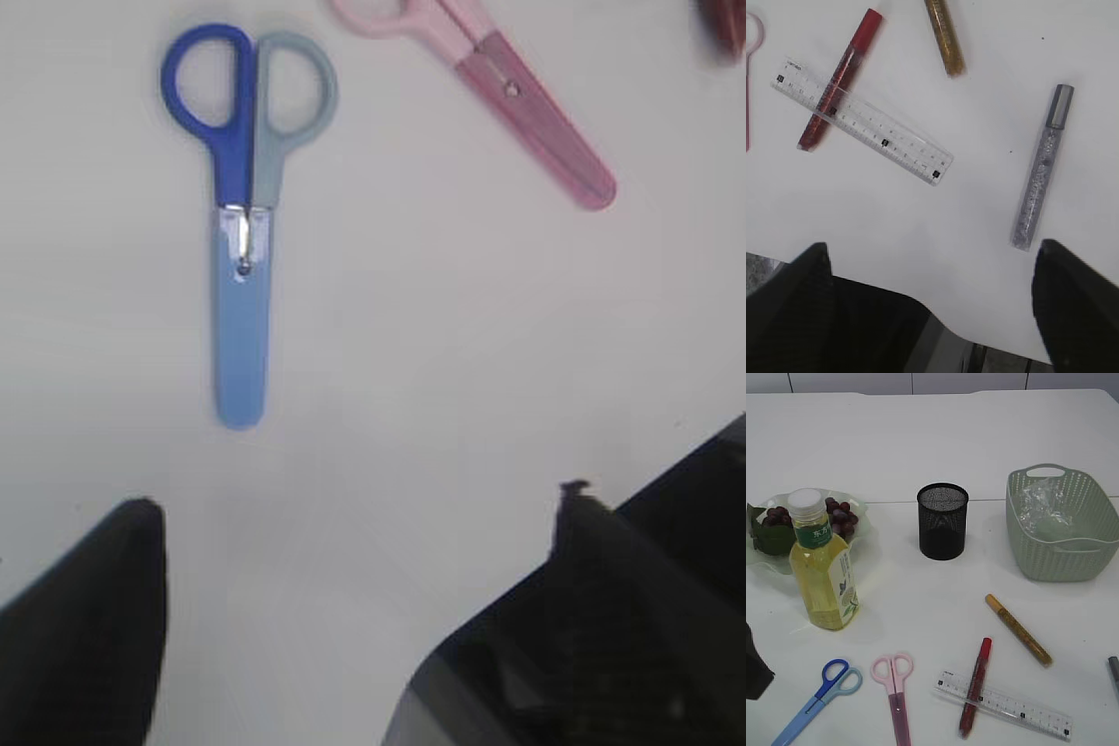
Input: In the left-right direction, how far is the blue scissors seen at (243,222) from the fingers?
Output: 1.3 inches to the left
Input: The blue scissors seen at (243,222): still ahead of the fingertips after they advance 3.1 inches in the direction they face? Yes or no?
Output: Yes
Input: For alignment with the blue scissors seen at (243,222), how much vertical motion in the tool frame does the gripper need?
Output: 0.2 inches up
